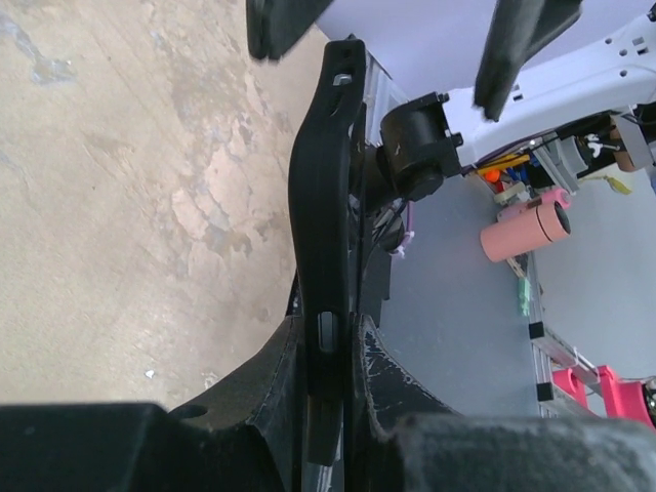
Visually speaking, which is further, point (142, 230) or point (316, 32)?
point (316, 32)

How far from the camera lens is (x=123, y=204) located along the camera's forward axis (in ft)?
1.088

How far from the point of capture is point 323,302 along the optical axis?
0.353ft

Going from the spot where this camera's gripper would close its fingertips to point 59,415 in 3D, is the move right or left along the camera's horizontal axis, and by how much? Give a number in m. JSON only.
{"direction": "left", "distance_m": 0.022}

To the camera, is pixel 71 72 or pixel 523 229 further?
pixel 523 229

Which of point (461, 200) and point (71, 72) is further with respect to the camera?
point (461, 200)

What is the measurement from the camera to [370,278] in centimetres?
50.0

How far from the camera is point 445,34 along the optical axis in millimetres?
648

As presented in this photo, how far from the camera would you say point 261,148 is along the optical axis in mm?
459

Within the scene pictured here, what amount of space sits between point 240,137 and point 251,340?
0.201 metres

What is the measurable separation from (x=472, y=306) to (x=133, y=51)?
1.765ft

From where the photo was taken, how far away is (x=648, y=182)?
247.6cm

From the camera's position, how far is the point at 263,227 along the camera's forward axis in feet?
1.388

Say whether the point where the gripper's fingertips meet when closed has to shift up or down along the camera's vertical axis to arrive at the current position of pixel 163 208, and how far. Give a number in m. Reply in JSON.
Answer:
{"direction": "up", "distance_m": 0.056}

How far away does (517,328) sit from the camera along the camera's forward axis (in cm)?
74.8

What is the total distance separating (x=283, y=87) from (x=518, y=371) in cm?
55.9

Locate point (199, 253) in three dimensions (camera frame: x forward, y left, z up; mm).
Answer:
(362, 103, -6)

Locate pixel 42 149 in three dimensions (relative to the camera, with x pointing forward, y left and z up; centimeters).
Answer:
(30.4, 19.0, 6.5)

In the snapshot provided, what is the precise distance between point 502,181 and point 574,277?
6.237 feet

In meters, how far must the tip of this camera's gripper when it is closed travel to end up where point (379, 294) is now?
0.360

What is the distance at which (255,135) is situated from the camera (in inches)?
18.13

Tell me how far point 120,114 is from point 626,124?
757mm

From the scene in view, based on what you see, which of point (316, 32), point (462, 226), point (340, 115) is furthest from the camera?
point (462, 226)

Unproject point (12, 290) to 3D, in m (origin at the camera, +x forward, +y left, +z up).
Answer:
(0.264, 0.182, -0.026)

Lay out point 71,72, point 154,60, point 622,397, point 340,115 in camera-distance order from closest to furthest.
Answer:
point 340,115, point 71,72, point 154,60, point 622,397

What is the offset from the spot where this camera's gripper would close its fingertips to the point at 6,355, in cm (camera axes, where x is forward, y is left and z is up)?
(10.3, 17.8, -3.4)

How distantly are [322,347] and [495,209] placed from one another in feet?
2.772
